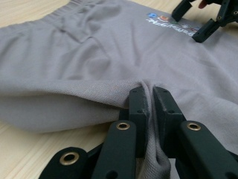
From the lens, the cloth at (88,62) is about 22.7 centimeters away.
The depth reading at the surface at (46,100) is 14.5 centimeters.
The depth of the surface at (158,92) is 9.7 centimeters.
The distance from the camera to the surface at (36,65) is 22.3 centimeters.
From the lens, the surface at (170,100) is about 8.7 centimeters away.
